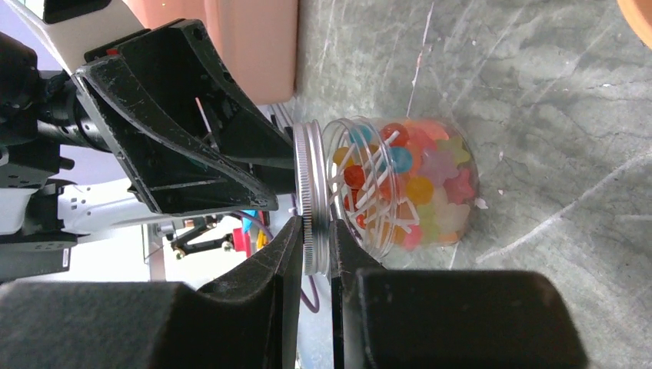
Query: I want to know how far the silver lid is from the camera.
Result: 6.0 inches
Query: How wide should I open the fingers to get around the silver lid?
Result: 0.5 inches
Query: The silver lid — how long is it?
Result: 2.7 inches
